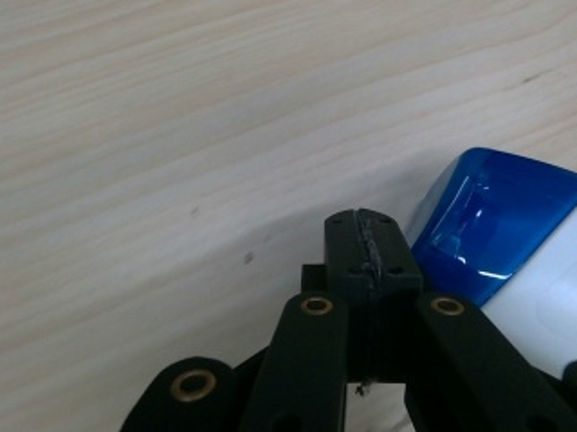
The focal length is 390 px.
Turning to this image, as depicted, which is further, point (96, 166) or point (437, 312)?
point (96, 166)

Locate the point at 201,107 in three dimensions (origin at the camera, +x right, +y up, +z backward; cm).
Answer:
(-3.0, 3.8, -13.7)

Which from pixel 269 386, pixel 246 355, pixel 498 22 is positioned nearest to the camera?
pixel 269 386

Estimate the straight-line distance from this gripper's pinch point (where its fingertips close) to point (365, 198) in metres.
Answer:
0.019

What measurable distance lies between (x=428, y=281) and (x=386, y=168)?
56 mm

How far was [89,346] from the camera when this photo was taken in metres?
0.118

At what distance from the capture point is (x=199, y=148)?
0.133m

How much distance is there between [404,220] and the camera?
0.405ft

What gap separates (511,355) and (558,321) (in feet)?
0.117

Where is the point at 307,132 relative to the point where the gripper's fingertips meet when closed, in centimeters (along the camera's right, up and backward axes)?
(-1.3, 3.5, -2.2)

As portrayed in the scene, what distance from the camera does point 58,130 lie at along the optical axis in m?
0.137

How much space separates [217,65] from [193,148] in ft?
0.107

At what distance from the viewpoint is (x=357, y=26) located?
14.3 centimetres

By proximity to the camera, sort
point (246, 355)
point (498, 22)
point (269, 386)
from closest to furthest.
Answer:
point (269, 386)
point (246, 355)
point (498, 22)

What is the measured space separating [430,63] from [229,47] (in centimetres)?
7.3

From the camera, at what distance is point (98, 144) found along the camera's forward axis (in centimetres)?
13.5

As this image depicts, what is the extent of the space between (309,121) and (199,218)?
0.049m

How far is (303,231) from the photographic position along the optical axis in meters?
0.124

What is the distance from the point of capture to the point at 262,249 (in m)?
0.123

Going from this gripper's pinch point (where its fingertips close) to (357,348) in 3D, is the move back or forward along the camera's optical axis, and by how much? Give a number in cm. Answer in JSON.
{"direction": "back", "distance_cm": 3.3}

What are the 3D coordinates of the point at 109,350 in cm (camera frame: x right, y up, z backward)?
(-5.2, -3.9, -11.8)

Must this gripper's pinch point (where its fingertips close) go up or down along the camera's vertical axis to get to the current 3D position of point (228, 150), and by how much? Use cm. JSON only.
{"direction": "up", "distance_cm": 2.8}

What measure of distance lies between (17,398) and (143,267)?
48mm

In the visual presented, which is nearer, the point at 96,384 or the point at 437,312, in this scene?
the point at 437,312

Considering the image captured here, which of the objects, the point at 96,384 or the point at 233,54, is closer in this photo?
the point at 96,384

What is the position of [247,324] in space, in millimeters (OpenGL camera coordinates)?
(-12, -32, -117)

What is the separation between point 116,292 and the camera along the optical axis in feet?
0.399
